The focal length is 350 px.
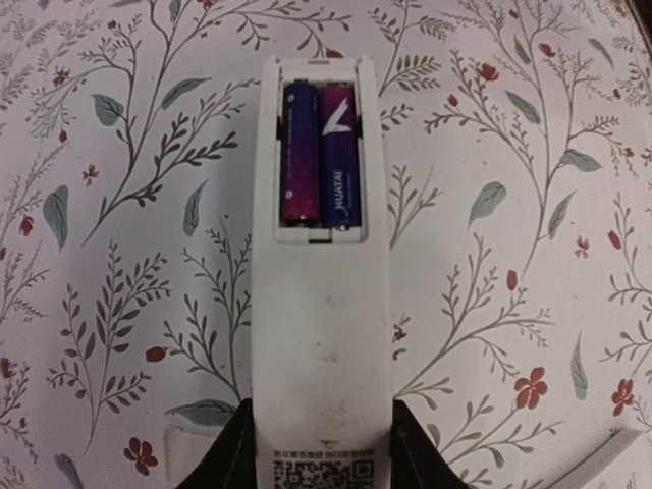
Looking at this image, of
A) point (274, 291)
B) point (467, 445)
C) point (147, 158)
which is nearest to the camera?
point (274, 291)

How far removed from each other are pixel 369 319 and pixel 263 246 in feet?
0.103

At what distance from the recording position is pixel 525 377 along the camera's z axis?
12.1 centimetres

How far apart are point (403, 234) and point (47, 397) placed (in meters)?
0.184

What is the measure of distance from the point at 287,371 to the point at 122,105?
0.157m

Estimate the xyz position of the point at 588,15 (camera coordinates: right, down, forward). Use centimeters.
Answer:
(19.9, -16.8, 17.0)

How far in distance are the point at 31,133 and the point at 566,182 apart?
29.6cm

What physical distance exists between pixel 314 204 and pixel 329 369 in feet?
0.134

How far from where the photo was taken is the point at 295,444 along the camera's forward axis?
0.075m

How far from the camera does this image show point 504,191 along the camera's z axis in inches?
5.46

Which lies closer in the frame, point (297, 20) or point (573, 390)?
point (573, 390)

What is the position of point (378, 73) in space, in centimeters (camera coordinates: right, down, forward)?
(2.6, -7.9, 15.2)

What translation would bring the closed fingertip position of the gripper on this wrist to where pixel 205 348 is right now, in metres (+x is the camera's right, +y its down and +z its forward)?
(-0.046, -0.009, 0.032)

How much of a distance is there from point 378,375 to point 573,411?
11.6cm

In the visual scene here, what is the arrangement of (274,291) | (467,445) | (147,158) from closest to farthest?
(274,291) → (467,445) → (147,158)

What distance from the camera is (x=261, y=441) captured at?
75 mm

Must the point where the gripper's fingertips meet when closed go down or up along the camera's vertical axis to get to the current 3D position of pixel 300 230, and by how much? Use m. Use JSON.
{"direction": "up", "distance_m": 0.054}

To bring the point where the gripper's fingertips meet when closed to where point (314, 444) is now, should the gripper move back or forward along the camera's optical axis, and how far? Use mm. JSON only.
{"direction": "back", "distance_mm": 18}

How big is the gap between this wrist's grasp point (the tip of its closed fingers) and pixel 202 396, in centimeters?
5.6

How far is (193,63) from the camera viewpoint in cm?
15.6

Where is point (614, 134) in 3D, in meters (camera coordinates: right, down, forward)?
(0.169, -0.061, 0.146)

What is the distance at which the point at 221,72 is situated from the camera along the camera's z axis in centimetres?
15.4

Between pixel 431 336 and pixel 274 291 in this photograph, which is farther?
pixel 431 336

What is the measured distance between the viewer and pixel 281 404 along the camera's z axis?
0.077m

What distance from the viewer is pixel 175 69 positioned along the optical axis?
15.5cm

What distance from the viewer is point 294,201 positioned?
8.8 cm
